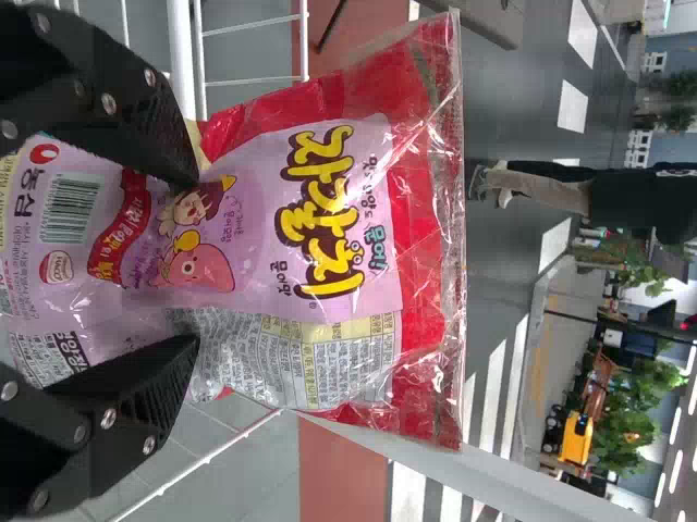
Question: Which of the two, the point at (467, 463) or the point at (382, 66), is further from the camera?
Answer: the point at (467, 463)

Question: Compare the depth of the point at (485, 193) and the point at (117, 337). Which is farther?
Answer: the point at (485, 193)

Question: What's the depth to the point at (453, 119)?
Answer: about 152 mm

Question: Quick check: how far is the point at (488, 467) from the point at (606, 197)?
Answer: about 3106 mm

